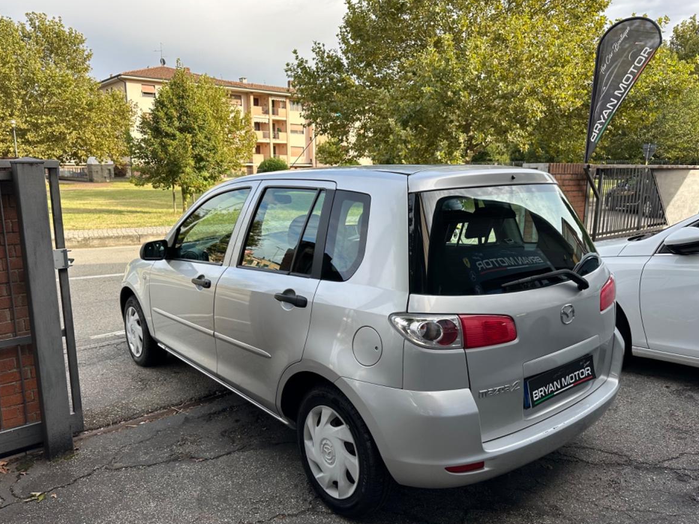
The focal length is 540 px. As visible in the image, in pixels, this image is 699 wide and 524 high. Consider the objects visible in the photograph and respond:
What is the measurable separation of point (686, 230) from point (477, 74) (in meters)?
11.1

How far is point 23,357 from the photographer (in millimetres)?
3070

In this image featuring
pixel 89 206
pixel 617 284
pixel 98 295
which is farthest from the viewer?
pixel 89 206

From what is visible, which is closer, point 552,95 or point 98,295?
point 98,295

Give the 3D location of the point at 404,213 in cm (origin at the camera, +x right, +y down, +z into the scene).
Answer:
(24, -21, 235)

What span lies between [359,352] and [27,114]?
36480 millimetres

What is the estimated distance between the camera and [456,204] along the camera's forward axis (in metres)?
2.43

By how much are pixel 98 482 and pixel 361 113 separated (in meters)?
17.3

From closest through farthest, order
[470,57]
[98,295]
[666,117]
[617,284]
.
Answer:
[617,284] < [98,295] < [470,57] < [666,117]

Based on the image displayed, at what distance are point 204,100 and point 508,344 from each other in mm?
20065

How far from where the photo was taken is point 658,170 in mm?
10086

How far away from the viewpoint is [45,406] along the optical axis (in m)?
3.07

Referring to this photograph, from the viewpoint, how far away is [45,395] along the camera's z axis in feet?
10.1

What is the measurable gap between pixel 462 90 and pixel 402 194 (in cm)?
1260

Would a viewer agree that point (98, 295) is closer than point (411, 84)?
Yes

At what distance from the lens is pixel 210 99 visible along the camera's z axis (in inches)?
1208

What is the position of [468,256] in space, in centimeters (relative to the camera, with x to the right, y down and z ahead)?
(52, -2, 236)

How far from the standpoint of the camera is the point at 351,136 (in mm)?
21160

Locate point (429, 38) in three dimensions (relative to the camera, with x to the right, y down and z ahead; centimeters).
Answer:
(264, -740, 1792)

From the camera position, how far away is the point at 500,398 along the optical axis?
2.27 m

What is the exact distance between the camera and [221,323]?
3.27 metres

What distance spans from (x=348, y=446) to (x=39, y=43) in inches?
1674

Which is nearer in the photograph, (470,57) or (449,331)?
(449,331)
